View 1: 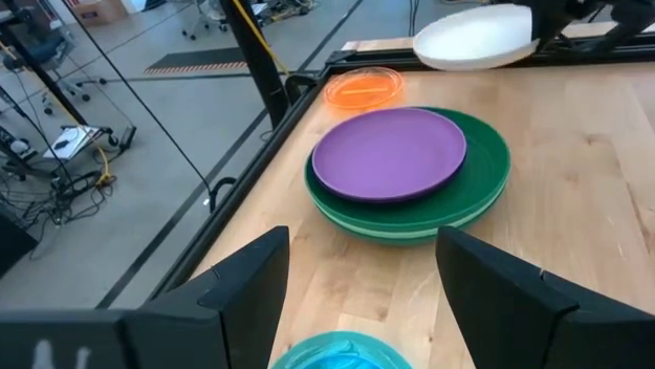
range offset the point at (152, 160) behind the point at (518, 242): 2.12 meters
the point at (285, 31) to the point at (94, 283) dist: 3.14 meters
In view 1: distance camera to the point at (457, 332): 0.31 meters
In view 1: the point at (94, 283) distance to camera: 1.71 meters
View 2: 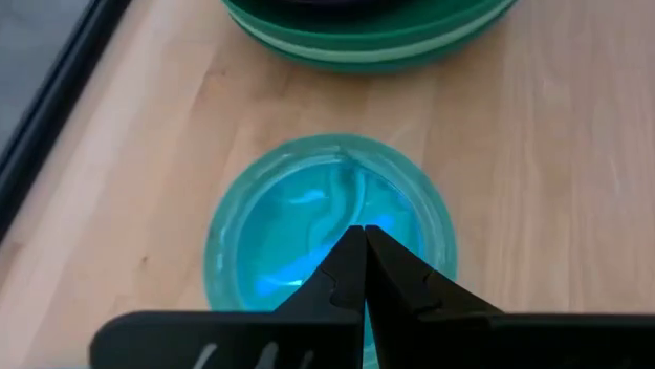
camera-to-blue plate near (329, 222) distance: 0.22 meters
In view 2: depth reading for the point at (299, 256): 0.21 meters
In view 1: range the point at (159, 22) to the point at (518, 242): 6.10 meters
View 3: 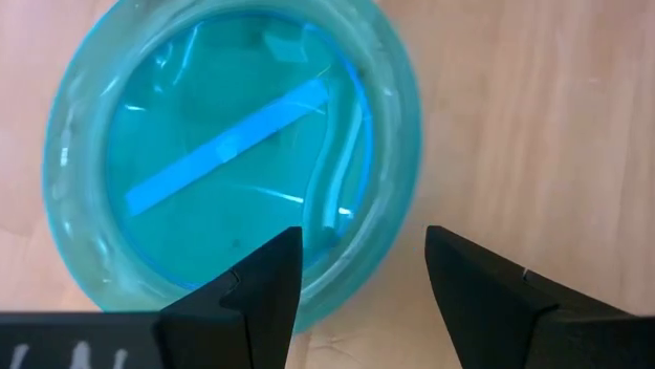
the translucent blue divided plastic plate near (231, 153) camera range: 0.14 meters
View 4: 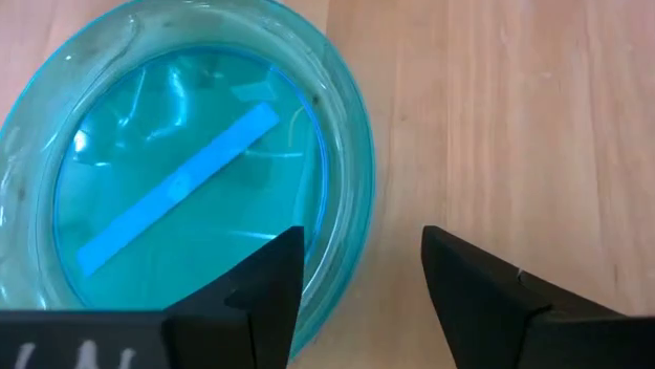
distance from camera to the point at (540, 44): 0.12 meters
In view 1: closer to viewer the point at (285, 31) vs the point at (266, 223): the point at (266, 223)
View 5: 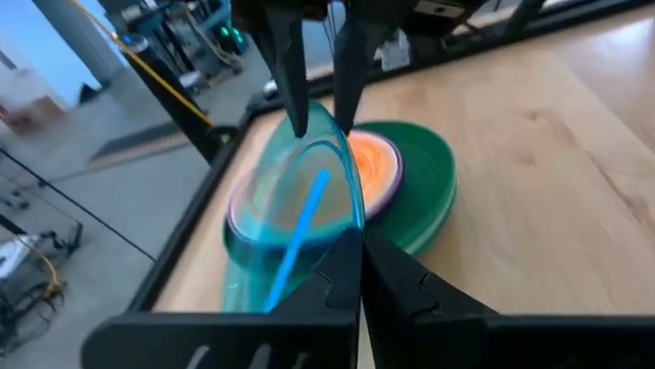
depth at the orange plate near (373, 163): 0.35 meters
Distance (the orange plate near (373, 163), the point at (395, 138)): 0.07 meters
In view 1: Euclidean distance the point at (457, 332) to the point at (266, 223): 0.27 meters
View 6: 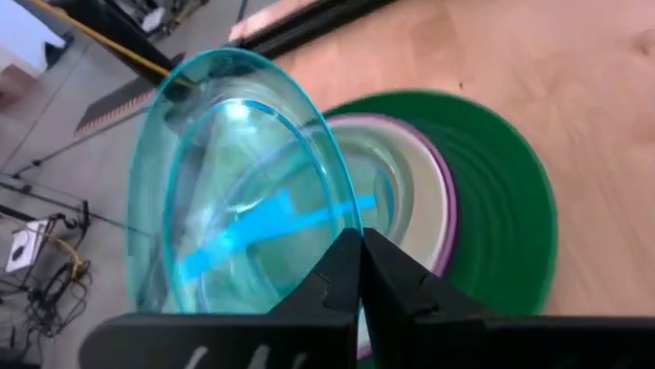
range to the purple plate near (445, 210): 0.18 meters
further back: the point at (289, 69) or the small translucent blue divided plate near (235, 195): the point at (289, 69)
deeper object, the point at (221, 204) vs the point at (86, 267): the point at (86, 267)
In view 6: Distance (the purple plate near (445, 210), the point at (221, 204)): 0.12 meters
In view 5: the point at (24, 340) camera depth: 1.89 meters
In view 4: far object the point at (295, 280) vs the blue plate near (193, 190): the blue plate near (193, 190)
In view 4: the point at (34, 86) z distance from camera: 0.15 meters
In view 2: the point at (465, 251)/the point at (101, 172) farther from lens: the point at (101, 172)
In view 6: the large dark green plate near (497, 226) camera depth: 0.19 meters
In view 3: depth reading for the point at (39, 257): 0.15 meters
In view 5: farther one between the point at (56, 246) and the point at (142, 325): the point at (56, 246)
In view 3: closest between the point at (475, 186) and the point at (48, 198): the point at (475, 186)
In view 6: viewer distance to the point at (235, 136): 0.15 meters
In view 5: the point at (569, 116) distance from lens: 0.38 meters
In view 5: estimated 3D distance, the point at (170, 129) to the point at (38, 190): 1.49 meters
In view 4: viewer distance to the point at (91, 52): 0.14 meters
